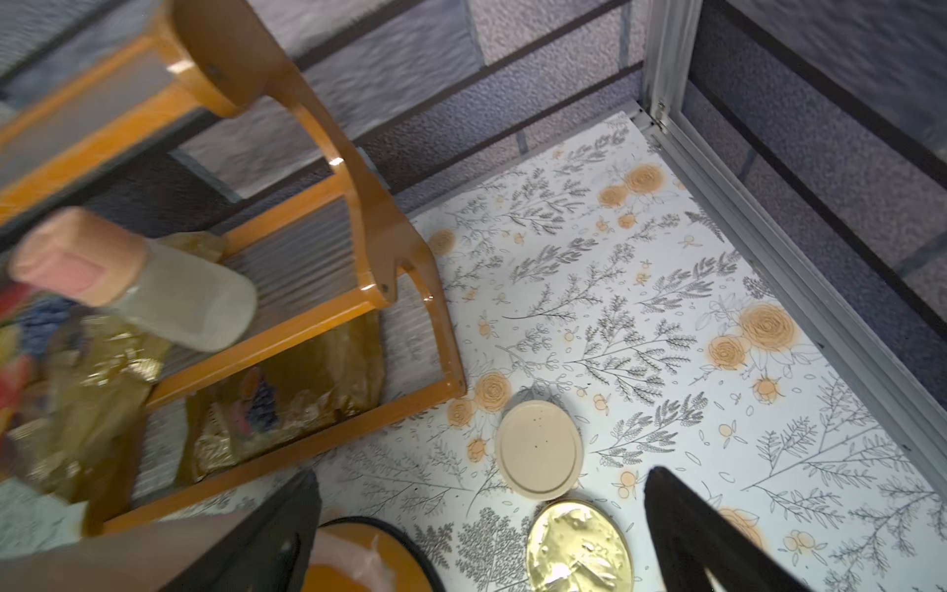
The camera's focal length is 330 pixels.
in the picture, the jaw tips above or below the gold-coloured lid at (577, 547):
above
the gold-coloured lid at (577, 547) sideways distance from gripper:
right: 8.0 centimetres
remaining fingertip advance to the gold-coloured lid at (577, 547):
9.7 centimetres
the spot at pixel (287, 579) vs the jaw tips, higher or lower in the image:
lower
